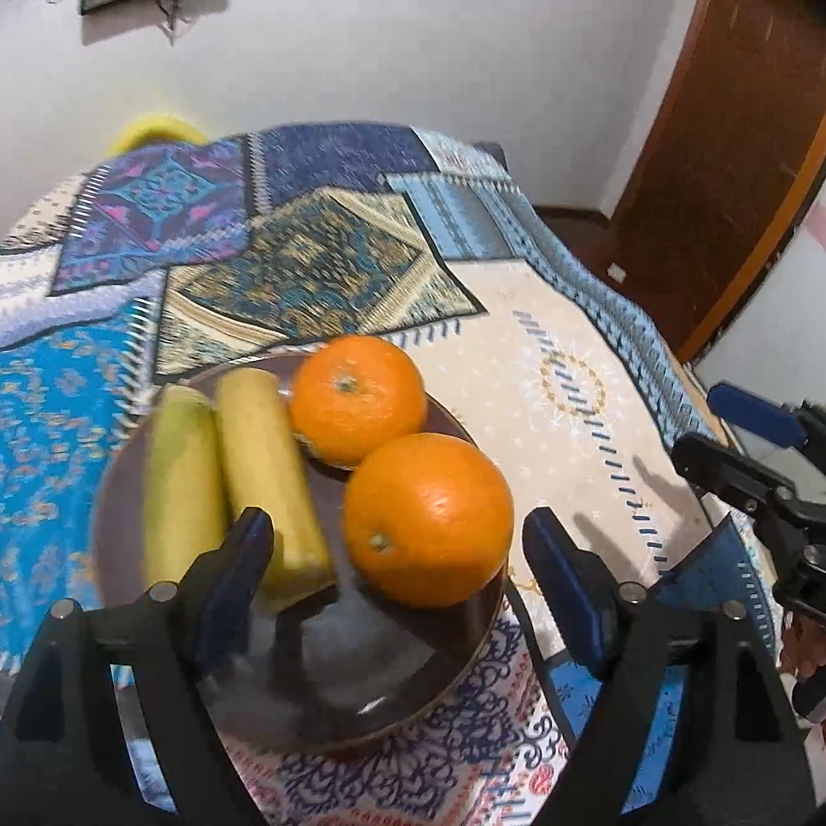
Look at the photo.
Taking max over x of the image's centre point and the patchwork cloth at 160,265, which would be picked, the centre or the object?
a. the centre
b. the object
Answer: a
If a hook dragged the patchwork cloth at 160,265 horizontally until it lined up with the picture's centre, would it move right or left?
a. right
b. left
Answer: a
